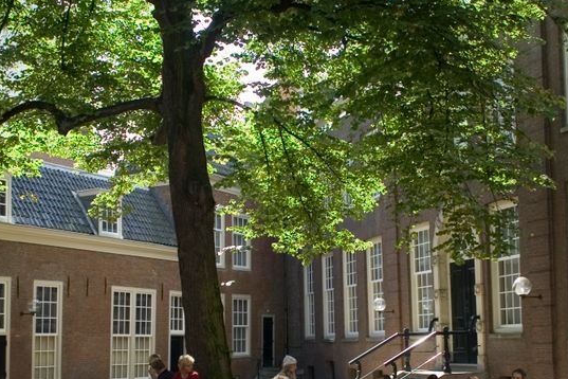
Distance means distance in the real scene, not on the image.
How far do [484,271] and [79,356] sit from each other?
1152 cm

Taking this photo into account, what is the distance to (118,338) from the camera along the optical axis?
27.6 m

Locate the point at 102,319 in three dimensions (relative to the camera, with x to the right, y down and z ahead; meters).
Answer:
(-5.31, 3.78, 26.95)

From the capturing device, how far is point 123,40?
58.9ft

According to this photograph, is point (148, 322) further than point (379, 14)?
Yes

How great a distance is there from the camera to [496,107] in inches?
573

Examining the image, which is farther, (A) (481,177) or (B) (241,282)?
(B) (241,282)

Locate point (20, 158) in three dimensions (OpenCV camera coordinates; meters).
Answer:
(-5.27, -0.62, 18.67)

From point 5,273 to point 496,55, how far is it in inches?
587

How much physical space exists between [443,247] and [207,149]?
6872mm

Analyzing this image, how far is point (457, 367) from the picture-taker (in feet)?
74.7

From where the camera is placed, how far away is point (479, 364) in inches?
875

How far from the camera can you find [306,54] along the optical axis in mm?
16570

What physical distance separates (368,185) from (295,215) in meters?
1.75

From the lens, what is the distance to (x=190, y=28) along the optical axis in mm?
14325

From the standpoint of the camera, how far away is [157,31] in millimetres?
16973

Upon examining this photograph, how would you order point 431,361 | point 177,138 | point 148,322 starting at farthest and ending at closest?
point 148,322, point 431,361, point 177,138

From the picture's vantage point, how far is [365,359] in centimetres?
2788

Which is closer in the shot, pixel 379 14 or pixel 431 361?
pixel 379 14

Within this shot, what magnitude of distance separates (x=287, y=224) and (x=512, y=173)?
587 centimetres

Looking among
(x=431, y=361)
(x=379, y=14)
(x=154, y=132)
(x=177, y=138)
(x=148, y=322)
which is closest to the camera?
(x=379, y=14)

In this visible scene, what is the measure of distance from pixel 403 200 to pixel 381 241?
12393 millimetres

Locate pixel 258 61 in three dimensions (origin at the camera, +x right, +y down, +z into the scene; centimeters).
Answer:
(-45, -227, 1680)
